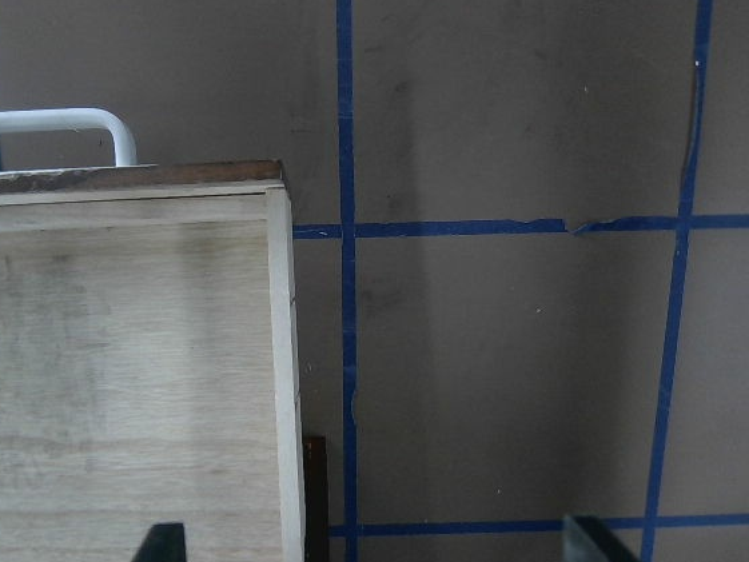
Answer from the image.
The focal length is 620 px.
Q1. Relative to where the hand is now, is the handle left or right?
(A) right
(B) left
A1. (B) left

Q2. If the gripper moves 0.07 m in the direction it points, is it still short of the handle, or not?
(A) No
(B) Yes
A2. (B) Yes

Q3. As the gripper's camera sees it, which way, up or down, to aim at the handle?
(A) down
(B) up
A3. (B) up

